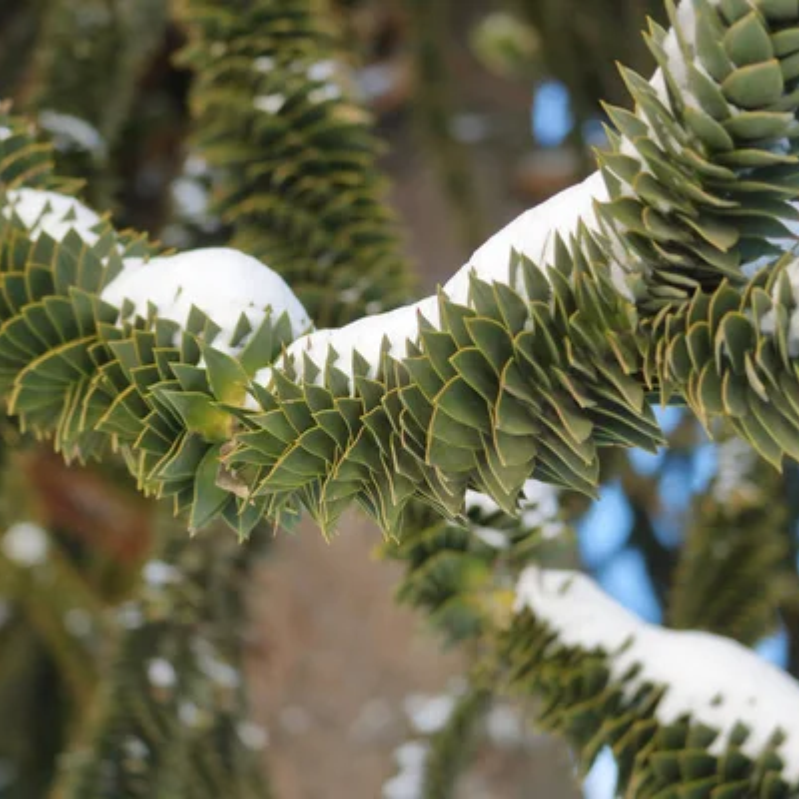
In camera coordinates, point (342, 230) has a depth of 980 millimetres.
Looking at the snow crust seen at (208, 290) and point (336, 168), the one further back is point (336, 168).
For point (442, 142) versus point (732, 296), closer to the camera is point (732, 296).
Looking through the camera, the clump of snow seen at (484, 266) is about 720 millimetres away.
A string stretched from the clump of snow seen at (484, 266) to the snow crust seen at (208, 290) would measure 120 millimetres.
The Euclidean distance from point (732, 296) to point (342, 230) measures 344 millimetres.
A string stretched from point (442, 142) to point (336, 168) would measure 477 millimetres.
